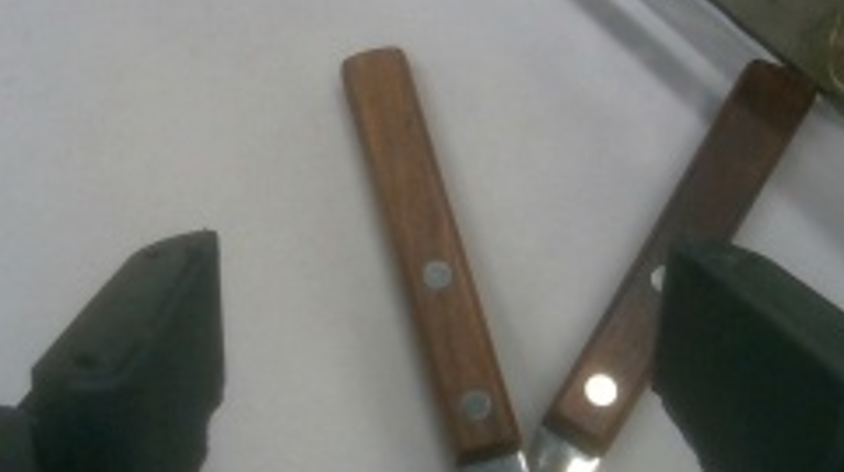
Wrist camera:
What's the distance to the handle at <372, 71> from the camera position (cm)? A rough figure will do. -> Around 18 centimetres
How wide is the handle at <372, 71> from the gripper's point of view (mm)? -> Around 13 millimetres
